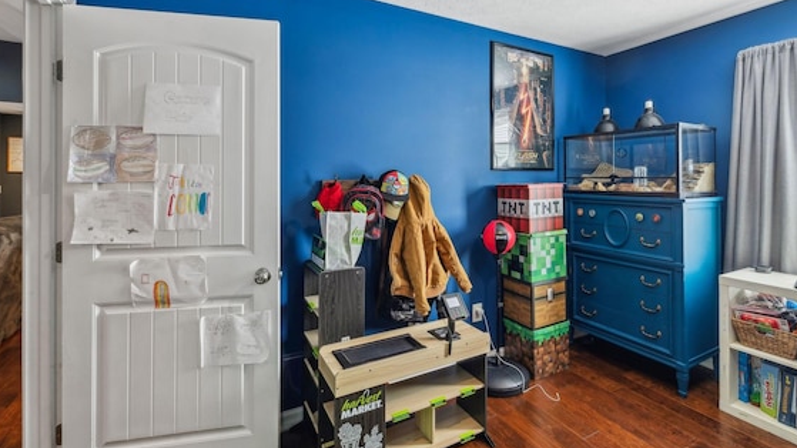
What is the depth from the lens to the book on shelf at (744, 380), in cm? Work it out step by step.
Edge pixels: (744, 352), (744, 402)
True span across the view: about 28.1 cm
Span in pixels = 402 - 352 = 50 px
Focal length: about 400 px
Depth = focal length * true span / span in pixels = 400 * 28.1 / 50 = 224.8 cm
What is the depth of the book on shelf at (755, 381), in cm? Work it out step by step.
Edge pixels: (756, 357), (754, 405)
True span across the view: about 26.6 cm
Span in pixels = sqrt((756 - 754)^2 + (405 - 357)^2) = 48 px
Depth = focal length * true span / span in pixels = 400 * 26.6 / 48 = 221.7 cm
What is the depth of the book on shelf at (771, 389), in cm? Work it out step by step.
Edge pixels: (770, 363), (770, 416)
True span across the view: about 28.2 cm
Span in pixels = 416 - 363 = 53 px
Depth = focal length * true span / span in pixels = 400 * 28.2 / 53 = 212.8 cm
